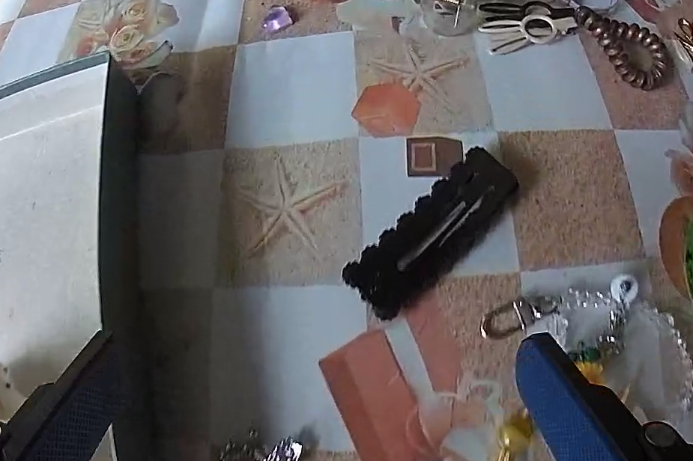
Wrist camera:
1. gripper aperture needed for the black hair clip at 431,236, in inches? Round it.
1in.
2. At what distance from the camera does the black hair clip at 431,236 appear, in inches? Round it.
7in.
